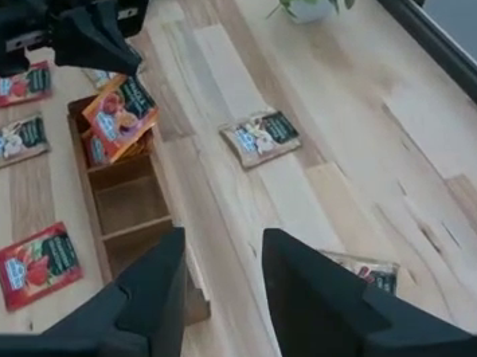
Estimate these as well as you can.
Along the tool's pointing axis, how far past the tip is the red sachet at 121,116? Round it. 32 centimeters
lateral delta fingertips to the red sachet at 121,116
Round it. 7 centimeters left
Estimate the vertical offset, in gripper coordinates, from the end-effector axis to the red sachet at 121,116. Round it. 5 centimeters down
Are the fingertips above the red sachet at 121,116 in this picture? no
